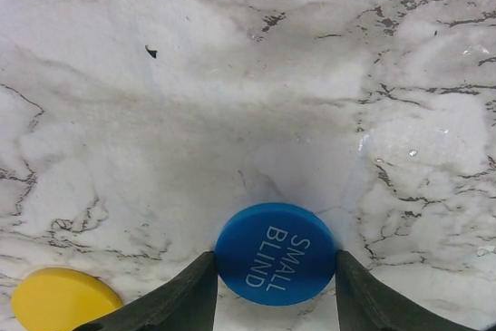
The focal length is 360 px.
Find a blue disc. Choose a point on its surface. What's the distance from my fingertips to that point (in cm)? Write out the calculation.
Where the fingertips would meet: pixel (278, 260), depth ≈ 14.9 cm
Blue disc: pixel (275, 248), depth ≈ 13.6 cm
Forward = object depth - fingertip depth = 13.6 - 14.9 = -1.3 cm
Right of the fingertips ≈ -0.1 cm
Down from the fingertips ≈ -0.6 cm
Distance = √(forward² + right² + down²) = √((-1.3)² + (-0.1)² + (-0.6)²) = 1.4 cm
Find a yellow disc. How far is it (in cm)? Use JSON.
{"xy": [55, 301], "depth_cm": 16.0}
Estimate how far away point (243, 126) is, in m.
0.122
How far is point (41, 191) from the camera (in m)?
0.136
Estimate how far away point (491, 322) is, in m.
0.170
